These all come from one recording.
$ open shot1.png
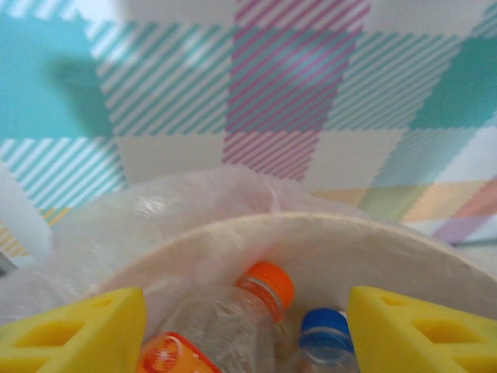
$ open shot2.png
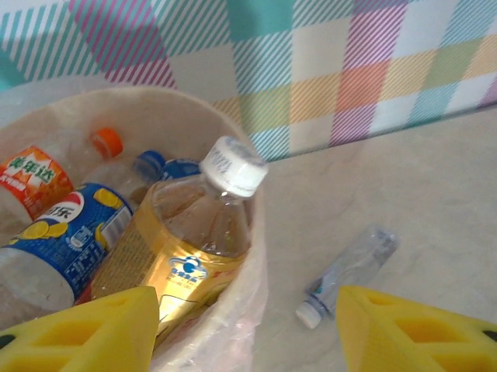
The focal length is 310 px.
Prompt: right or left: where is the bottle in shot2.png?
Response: Right

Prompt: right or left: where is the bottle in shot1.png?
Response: Right

